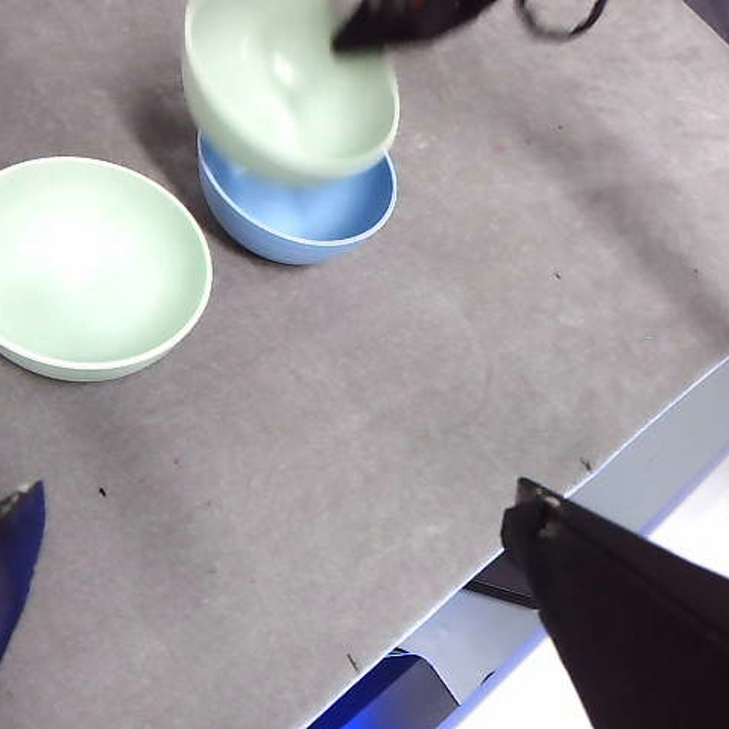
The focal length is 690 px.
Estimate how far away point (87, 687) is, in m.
0.324
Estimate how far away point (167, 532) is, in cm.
36.8
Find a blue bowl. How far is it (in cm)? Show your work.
Position in the image: (260, 204)
Endpoints: (203, 195), (389, 214)
Apparent size = sqrt((389 - 203)**2 + (214 - 195)**2) = 187 px
Actual size ~ 12.1 cm
Distance = focal length * actual size / apparent size = 690 * 12.1 / 187 = 44.6 cm
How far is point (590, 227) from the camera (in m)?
0.599
